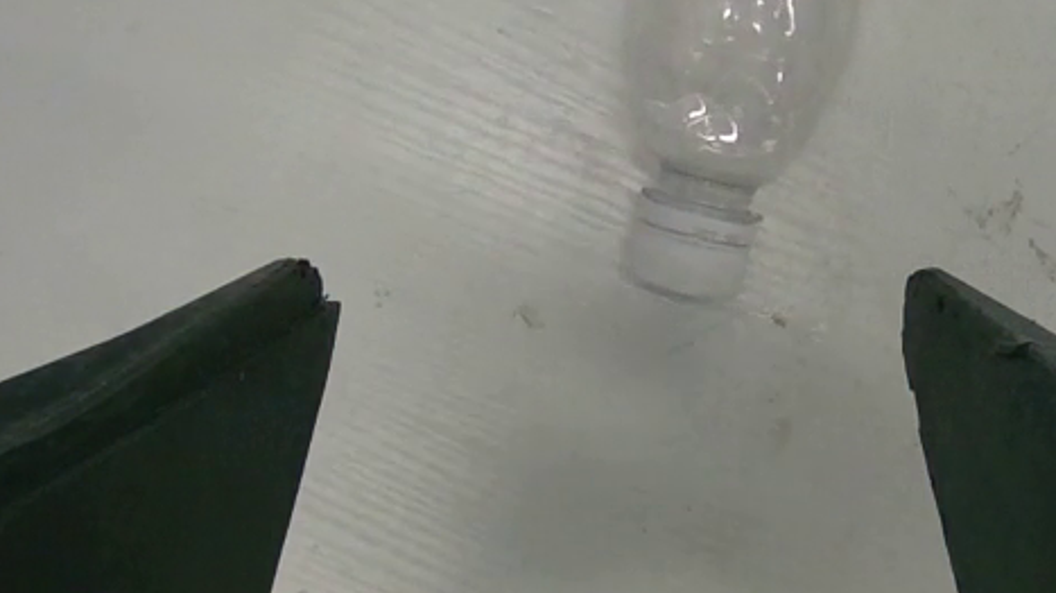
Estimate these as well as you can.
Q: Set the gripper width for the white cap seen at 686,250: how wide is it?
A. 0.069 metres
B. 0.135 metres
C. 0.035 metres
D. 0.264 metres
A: C. 0.035 metres
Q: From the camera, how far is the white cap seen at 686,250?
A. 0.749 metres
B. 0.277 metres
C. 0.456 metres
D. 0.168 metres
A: B. 0.277 metres
